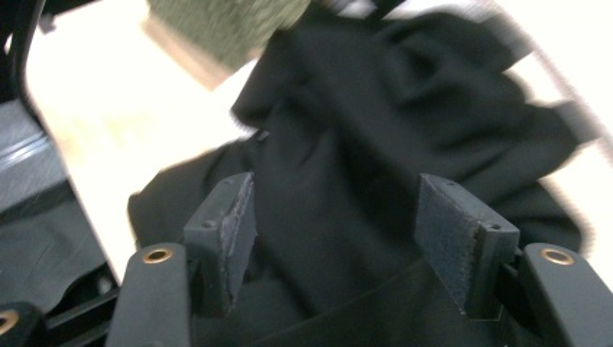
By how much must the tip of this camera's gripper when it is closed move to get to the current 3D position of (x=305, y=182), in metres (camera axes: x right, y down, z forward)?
(-0.009, 0.001, 0.142)

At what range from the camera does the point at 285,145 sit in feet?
0.917

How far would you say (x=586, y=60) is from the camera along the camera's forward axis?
310 millimetres

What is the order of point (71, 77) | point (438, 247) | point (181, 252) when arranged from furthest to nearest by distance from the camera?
point (71, 77), point (438, 247), point (181, 252)

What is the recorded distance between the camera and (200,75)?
0.339m

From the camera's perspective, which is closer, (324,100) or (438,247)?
(438,247)

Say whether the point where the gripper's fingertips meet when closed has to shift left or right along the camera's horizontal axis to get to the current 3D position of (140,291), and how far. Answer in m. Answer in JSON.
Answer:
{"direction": "left", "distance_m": 0.039}

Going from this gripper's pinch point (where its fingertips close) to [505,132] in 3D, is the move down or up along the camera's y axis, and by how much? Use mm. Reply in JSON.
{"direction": "up", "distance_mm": 40}

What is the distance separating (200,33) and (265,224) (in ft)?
0.794

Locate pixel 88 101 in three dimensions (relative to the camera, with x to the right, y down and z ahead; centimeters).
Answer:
(-22.7, -7.5, 32.6)

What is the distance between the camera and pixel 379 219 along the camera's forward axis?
0.777ft

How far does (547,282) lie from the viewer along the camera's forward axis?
59 millimetres

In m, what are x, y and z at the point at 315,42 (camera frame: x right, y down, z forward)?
(0.009, -0.119, 0.286)

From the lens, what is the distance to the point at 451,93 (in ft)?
0.854

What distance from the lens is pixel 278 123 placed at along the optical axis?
0.944ft

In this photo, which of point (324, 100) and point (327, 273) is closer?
point (327, 273)

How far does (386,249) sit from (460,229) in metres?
0.147

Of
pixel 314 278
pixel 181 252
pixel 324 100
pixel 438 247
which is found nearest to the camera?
pixel 181 252

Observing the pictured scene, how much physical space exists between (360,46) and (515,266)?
0.259 m

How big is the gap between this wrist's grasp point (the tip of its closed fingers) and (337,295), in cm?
12.4

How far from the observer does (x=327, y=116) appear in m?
0.273

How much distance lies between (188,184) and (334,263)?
0.447 ft

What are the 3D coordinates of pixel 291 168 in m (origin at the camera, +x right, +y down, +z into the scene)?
(-0.012, -0.004, 0.266)

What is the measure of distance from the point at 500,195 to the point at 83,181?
1.125ft

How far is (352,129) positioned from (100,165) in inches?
8.86

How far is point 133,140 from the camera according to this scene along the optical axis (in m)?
0.293
